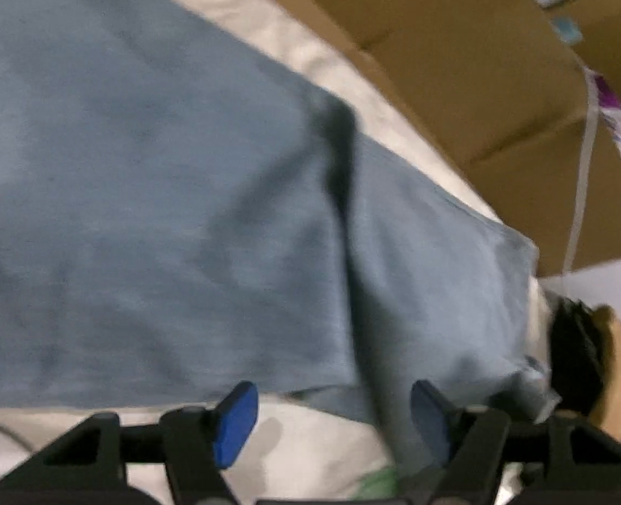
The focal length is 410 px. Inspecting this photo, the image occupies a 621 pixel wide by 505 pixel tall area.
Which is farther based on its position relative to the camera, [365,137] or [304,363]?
[365,137]

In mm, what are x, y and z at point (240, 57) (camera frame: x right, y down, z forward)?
(-49, -132, 251)

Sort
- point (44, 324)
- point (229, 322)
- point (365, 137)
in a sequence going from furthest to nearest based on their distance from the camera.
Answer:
point (365, 137)
point (229, 322)
point (44, 324)

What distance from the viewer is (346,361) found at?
0.236 m

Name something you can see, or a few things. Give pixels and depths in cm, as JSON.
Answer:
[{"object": "jeans", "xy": [120, 195], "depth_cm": 18.4}]

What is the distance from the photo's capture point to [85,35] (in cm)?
18.2

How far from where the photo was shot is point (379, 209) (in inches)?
11.41

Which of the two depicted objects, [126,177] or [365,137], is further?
[365,137]

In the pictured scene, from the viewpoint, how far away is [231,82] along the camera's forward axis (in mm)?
242

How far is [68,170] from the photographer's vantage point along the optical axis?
0.552 ft

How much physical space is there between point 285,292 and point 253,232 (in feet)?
0.124

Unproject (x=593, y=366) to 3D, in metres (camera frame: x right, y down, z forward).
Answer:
(0.333, 0.131, 0.382)

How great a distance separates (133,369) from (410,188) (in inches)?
9.82

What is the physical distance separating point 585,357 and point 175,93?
1.622 feet

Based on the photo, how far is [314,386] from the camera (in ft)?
0.714

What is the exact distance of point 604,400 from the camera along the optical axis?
35.4cm

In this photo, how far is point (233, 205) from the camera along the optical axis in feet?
0.737

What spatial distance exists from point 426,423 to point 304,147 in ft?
0.666
